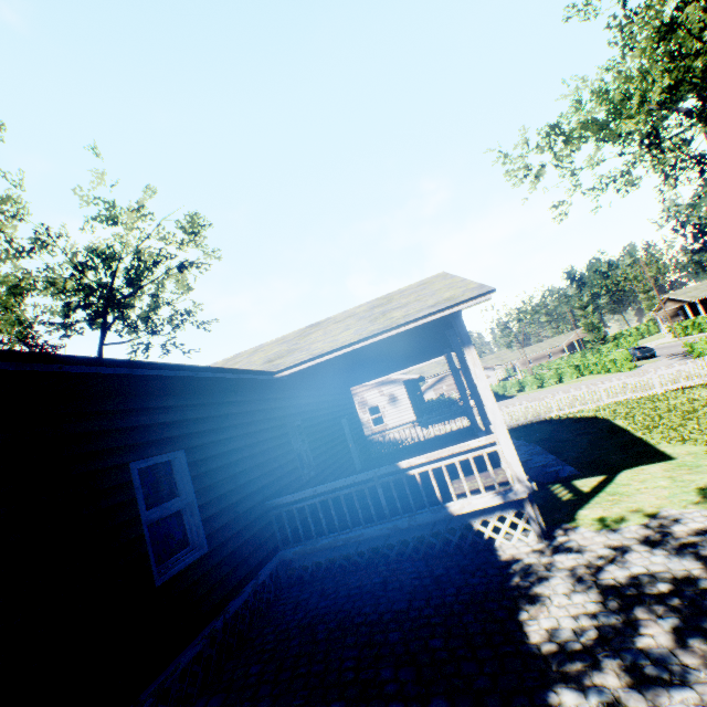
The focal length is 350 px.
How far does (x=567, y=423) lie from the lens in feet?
52.1

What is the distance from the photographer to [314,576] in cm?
710

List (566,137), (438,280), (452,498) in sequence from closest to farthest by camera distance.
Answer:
(452,498) < (438,280) < (566,137)

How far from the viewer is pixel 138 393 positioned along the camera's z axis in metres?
5.16

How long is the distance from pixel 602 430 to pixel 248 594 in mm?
12925

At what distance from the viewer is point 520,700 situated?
129 inches

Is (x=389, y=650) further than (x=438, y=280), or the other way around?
(x=438, y=280)

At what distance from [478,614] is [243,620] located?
13.6 feet

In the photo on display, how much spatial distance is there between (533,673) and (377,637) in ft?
6.25

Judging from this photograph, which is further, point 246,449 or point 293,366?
point 246,449

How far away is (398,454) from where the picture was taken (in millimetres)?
15188

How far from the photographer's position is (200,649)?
15.2ft

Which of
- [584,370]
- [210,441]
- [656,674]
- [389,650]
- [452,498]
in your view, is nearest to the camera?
[656,674]

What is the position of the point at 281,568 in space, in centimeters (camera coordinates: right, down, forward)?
(-146, 432, 711)

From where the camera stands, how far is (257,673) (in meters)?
4.65

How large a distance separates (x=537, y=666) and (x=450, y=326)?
6371 mm

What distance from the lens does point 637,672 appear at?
327 centimetres

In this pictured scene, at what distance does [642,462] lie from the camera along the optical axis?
849cm

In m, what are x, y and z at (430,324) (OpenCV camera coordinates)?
(1.62, -0.62, 7.45)

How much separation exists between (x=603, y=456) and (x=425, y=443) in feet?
23.4

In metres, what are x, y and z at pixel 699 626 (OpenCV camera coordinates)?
(3.52, 2.78, 3.60)

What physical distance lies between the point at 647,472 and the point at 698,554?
3.60 meters

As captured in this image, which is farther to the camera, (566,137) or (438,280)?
(566,137)
